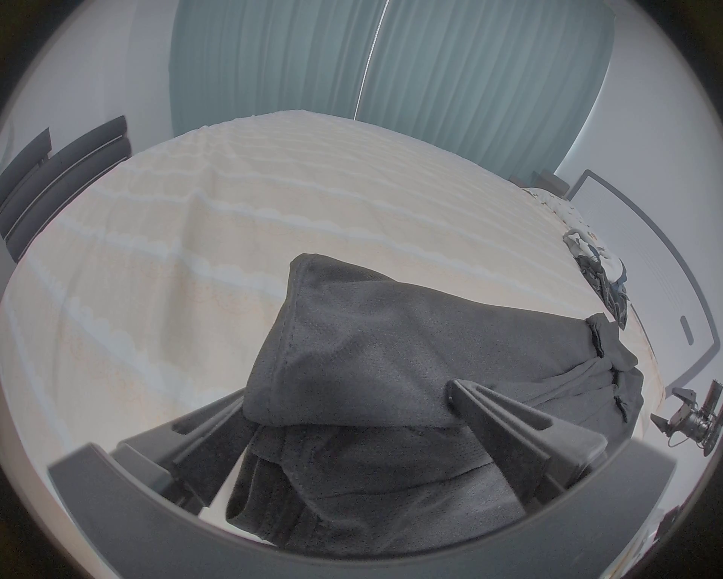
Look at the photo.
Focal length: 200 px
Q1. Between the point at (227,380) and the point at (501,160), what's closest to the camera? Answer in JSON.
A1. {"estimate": "point at (227,380)"}

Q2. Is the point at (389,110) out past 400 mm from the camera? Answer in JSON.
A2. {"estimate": true}

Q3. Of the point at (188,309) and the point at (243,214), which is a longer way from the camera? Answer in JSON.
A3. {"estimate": "point at (243,214)"}

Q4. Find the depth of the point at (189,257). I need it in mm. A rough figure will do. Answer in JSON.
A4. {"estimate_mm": 113}

